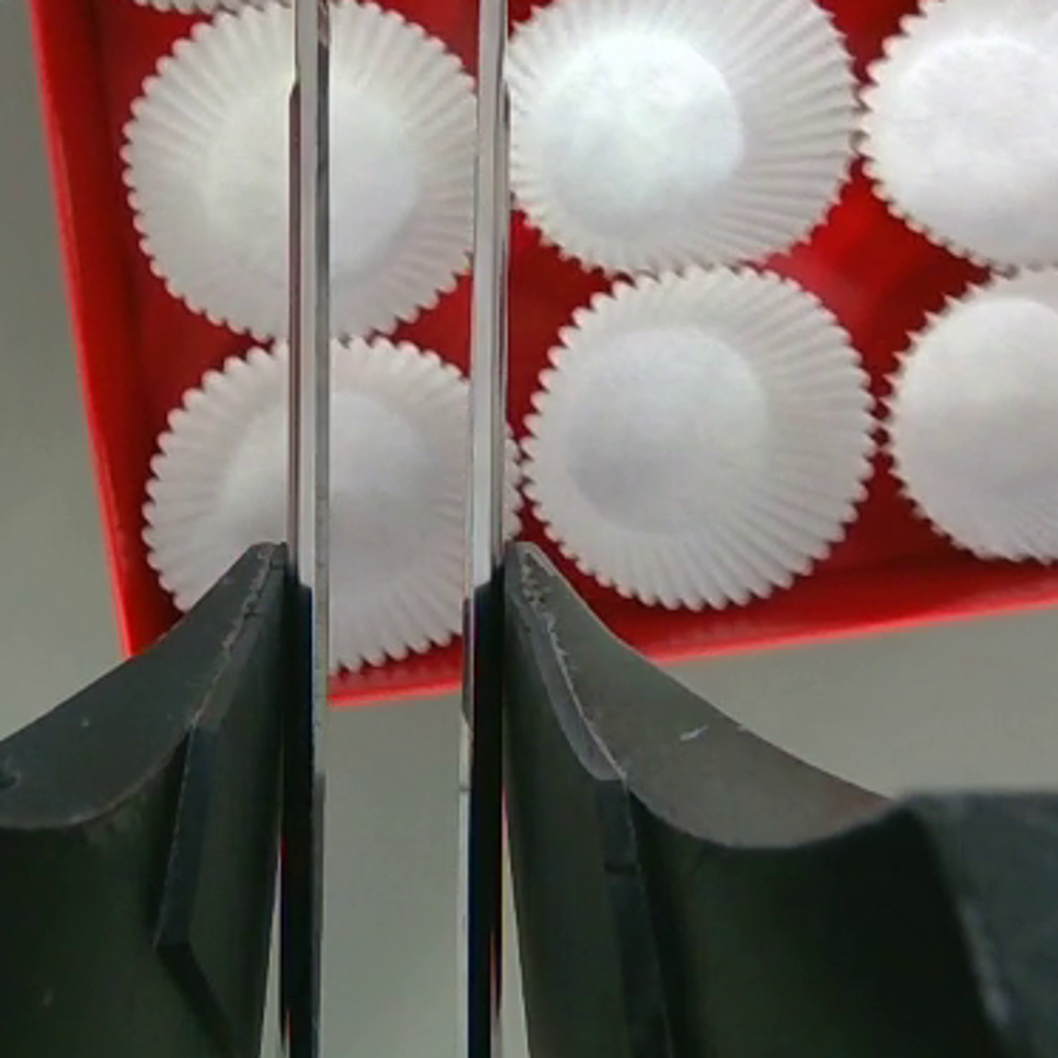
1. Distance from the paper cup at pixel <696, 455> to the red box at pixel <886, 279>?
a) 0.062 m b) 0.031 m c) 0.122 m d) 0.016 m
a) 0.062 m
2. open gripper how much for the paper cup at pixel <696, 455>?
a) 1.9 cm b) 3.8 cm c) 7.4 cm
c) 7.4 cm
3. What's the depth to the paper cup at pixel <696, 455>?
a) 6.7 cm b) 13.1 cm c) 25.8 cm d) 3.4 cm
c) 25.8 cm
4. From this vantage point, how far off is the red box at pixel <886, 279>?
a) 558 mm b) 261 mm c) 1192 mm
b) 261 mm
